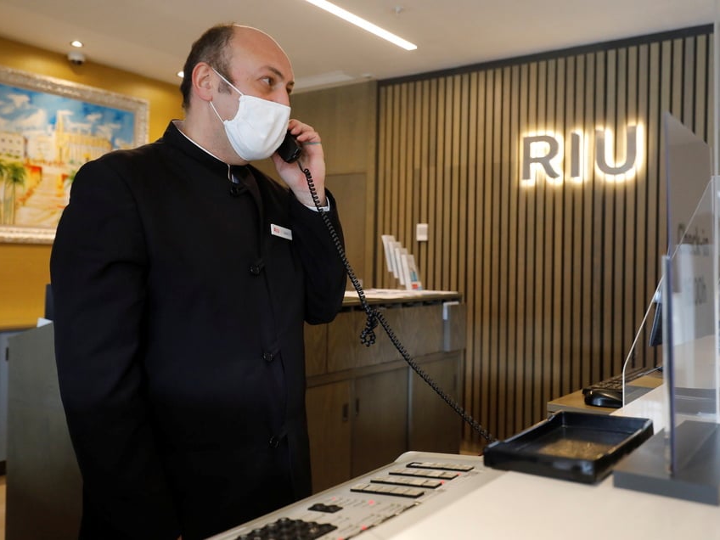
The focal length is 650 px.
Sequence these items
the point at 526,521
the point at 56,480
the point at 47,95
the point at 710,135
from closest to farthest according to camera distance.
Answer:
the point at 526,521 < the point at 56,480 < the point at 710,135 < the point at 47,95

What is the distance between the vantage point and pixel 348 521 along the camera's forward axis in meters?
0.88

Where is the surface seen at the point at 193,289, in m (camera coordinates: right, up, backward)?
(-0.41, -0.05, -1.59)

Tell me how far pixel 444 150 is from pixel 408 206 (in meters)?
0.63

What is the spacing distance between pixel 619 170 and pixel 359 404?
313cm

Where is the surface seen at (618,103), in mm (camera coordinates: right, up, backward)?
(2057, 1328, -5172)

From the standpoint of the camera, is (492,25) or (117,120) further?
(117,120)

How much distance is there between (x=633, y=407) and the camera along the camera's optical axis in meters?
1.56

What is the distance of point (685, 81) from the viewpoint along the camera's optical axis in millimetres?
4891

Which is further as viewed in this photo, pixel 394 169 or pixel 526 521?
pixel 394 169

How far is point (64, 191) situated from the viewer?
5.96 metres

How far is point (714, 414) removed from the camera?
129 cm

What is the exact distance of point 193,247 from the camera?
1609 millimetres

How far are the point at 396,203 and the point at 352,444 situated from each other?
351cm

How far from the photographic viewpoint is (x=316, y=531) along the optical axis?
0.84 metres

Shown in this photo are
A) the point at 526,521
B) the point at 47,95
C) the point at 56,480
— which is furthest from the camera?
the point at 47,95

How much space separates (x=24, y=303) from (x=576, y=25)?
16.6 ft

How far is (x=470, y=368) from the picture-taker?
595 centimetres

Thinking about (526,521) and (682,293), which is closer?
(526,521)

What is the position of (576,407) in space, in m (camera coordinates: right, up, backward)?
(0.76, -0.48, -2.29)

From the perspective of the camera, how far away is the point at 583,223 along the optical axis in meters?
5.36

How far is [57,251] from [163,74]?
5.58m

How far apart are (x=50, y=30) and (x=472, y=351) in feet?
14.7
